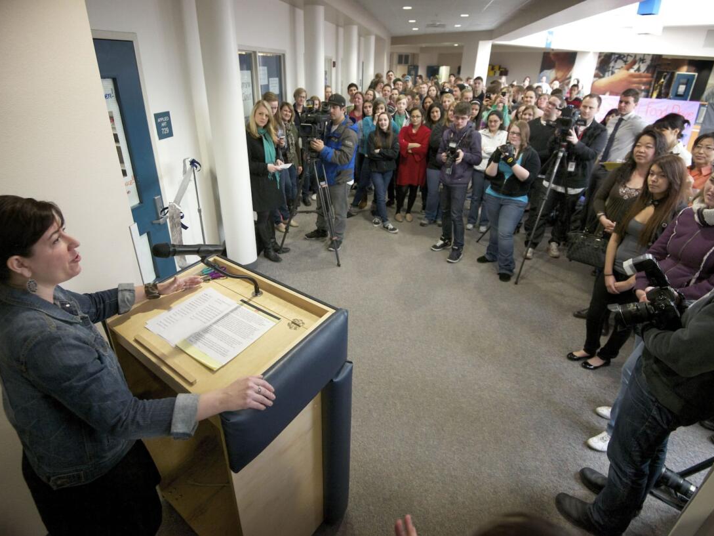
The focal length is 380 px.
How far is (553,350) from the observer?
289cm

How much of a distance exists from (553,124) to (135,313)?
14.2 feet

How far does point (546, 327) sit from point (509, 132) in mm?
1751

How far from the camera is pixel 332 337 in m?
1.24

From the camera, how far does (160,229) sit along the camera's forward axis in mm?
3118

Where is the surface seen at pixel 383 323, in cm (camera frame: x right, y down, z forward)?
(23, 47, 314)

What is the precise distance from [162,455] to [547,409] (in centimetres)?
220

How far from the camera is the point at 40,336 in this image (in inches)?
33.9

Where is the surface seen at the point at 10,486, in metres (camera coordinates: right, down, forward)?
(-1.30, 0.82, 1.40)

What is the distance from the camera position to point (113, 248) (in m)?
1.52

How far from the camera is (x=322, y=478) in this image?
5.13ft

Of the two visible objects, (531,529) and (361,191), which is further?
(361,191)

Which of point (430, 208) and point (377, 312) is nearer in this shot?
point (377, 312)

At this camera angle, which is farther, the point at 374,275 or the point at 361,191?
the point at 361,191

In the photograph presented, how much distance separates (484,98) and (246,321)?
22.6ft

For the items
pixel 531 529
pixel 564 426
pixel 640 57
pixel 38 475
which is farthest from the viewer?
pixel 640 57

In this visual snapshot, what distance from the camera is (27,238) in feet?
2.85

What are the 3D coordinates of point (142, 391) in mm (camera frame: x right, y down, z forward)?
(-945, 546, 1652)

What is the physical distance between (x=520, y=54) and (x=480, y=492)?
19.3m

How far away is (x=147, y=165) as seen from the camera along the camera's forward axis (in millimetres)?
2810

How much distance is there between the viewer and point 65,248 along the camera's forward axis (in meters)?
0.95

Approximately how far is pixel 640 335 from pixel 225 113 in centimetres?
320

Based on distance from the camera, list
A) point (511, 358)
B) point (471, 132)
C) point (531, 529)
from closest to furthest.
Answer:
point (531, 529) < point (511, 358) < point (471, 132)
